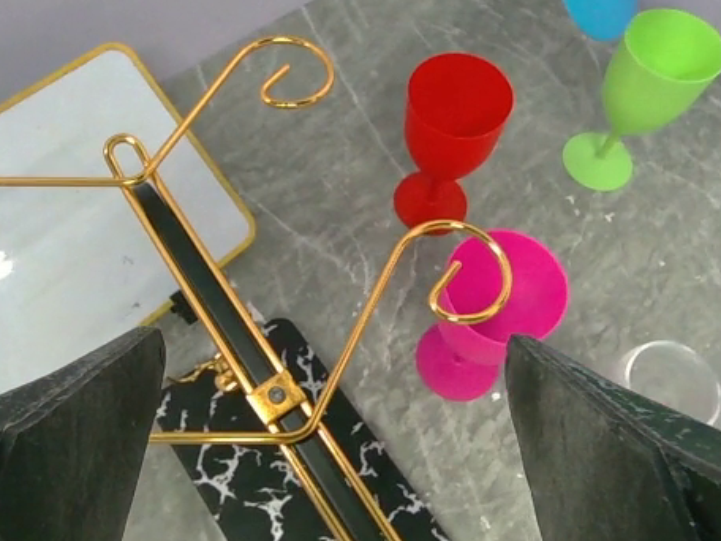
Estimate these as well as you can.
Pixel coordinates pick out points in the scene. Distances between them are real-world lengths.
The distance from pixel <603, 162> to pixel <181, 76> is 46.7 cm.
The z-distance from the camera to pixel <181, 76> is 67.8 cm.
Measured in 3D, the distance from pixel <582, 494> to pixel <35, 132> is 50.5 cm.
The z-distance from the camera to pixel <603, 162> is 66.0 cm.
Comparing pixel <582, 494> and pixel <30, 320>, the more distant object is pixel <30, 320>.
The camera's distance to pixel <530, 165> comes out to 65.7 cm.
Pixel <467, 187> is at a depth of 64.0 cm.
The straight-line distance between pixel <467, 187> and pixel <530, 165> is 7.6 cm.
